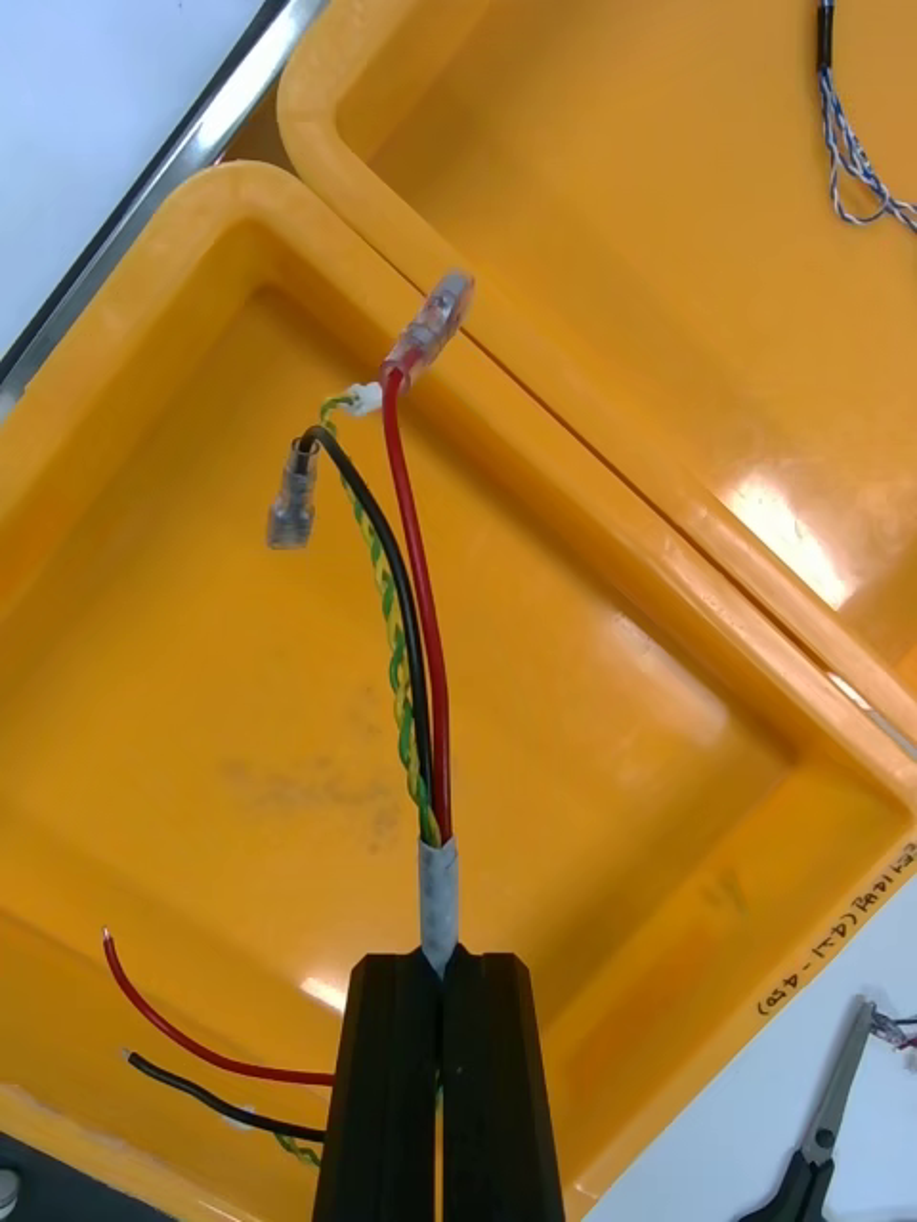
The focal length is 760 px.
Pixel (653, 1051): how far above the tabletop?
about 5.2 cm

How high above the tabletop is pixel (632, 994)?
about 2.3 cm

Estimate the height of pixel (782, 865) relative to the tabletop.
about 3.5 cm

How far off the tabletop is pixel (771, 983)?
about 6.6 cm

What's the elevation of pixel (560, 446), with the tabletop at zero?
about 6.3 cm

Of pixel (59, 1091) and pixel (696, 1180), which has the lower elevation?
pixel (696, 1180)

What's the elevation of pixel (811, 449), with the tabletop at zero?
about 0.0 cm

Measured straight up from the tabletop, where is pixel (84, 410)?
about 6.4 cm

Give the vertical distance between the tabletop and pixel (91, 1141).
about 6.2 cm

